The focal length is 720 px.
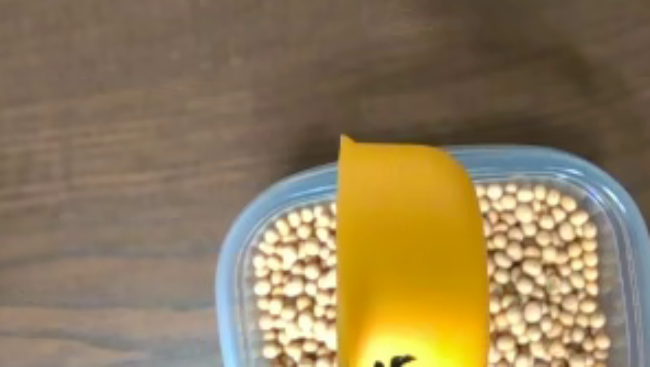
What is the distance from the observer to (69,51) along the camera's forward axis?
34.7 cm

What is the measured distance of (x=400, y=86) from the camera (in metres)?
0.335

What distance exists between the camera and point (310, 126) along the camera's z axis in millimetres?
338

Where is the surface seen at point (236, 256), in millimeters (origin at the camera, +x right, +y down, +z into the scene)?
(-33, 27, 267)

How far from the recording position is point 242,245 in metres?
0.266

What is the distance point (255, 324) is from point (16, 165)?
6.12 inches

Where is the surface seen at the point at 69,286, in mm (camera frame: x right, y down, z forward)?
(-124, 50, 346)

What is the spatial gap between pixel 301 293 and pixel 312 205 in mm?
35

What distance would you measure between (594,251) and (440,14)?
13.0cm

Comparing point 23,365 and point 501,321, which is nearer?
point 501,321

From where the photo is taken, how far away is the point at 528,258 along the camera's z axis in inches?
11.01

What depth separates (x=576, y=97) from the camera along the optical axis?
12.95 inches

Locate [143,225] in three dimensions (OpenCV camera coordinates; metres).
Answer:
(-0.087, 0.020, 0.344)

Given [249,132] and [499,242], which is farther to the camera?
[249,132]

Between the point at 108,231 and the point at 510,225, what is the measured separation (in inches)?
7.44

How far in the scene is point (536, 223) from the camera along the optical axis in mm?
280

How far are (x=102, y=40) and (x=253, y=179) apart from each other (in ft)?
0.327

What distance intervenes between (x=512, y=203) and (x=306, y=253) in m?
0.084

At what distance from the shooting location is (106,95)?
13.59 inches

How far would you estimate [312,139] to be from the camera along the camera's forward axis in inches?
13.30

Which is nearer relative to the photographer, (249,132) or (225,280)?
(225,280)
